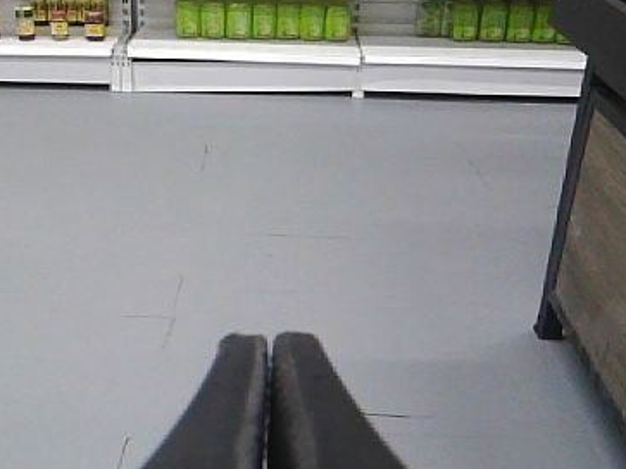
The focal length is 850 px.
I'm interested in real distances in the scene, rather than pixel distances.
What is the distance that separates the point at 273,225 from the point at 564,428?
956 millimetres

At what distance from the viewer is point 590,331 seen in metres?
1.59

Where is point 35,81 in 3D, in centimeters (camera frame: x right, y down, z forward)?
(-107.6, -59.0, 322.4)

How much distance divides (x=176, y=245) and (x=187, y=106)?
43.68 inches

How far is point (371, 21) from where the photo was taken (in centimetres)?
357.5

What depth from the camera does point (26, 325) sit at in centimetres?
179.7

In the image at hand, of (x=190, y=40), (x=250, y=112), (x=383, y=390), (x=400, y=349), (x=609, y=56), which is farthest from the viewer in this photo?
(x=190, y=40)

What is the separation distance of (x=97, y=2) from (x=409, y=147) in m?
1.46

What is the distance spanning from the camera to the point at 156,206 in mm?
2351

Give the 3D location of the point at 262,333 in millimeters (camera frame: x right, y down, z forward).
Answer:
(-108, 210, 1816)

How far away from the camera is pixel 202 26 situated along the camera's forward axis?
3338 millimetres

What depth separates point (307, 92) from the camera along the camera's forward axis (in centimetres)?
330.5

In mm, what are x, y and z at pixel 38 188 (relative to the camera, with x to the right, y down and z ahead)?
(-787, -131, 2404)

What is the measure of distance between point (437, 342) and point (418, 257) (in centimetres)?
36.9

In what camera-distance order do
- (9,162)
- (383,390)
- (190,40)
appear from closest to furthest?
(383,390) < (9,162) < (190,40)

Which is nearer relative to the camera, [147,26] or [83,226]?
[83,226]

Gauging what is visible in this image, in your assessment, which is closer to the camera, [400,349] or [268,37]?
[400,349]

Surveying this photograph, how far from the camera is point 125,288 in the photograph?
1.95 meters

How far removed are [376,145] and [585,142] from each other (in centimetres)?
126.6

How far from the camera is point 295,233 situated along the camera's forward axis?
7.336 ft

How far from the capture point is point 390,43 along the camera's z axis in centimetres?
344.3

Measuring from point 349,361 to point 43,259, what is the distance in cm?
80.7

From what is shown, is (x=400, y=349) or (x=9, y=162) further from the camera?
(x=9, y=162)
